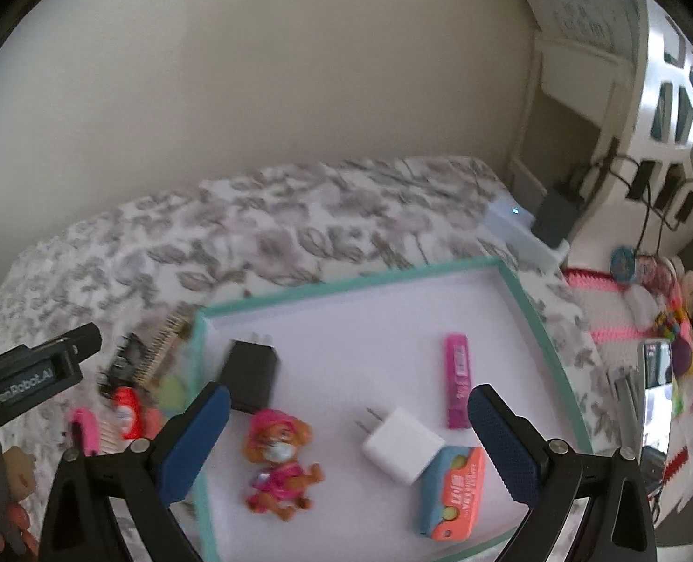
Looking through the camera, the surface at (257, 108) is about 0.395m away.
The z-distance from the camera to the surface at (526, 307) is 0.225m.
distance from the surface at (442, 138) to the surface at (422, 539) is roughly 0.559m
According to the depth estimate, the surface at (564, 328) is 0.233m from the camera.
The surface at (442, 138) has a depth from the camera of 0.457m.
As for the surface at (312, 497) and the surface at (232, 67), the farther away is the surface at (232, 67).
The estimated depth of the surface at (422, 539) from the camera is 0.132m.
